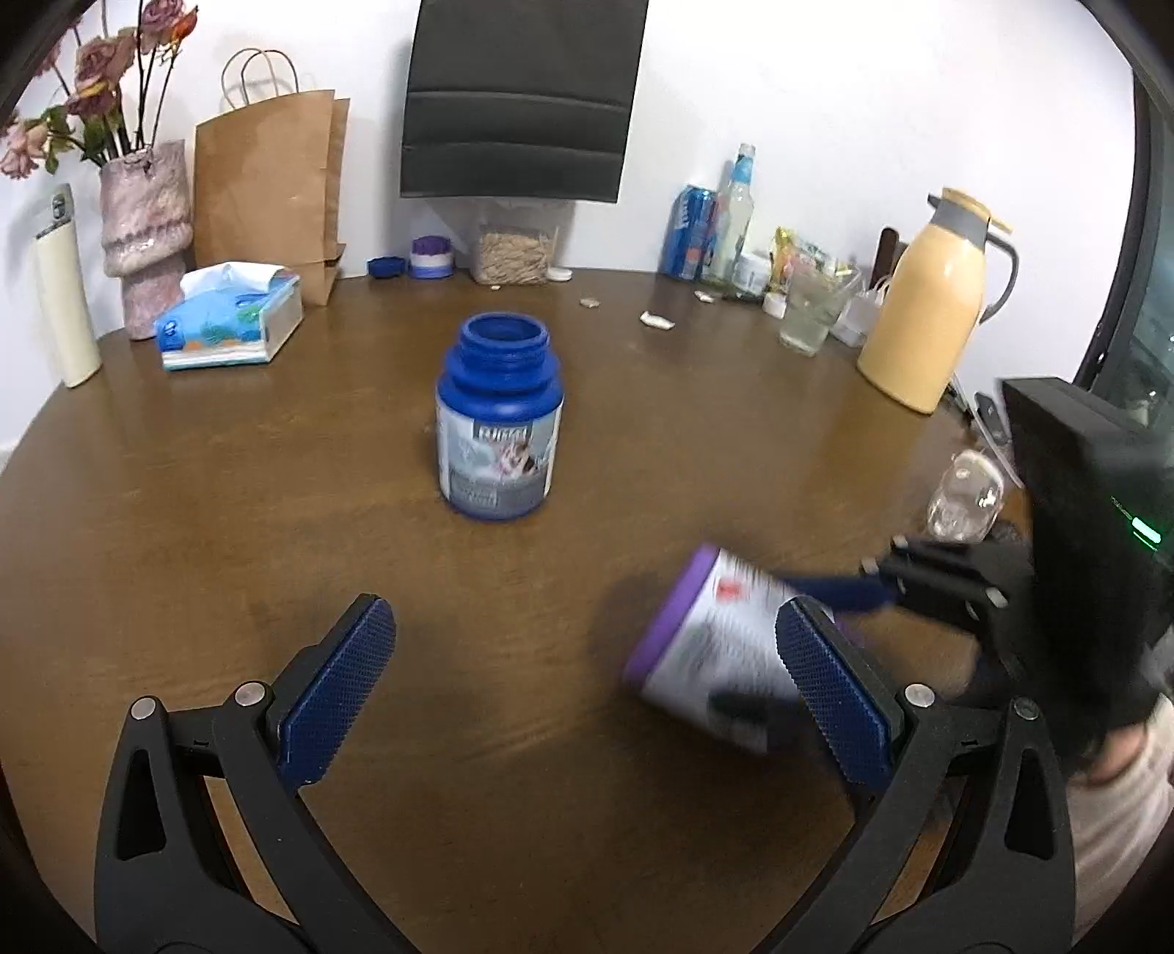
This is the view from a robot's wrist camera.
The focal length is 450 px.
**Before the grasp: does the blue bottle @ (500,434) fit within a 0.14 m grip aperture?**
Yes

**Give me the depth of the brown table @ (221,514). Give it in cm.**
20.2 cm

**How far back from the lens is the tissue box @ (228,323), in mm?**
287 mm

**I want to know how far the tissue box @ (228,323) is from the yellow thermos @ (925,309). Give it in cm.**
75.6 cm

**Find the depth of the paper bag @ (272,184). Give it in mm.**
340 mm

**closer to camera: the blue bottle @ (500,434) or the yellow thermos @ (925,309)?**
The blue bottle

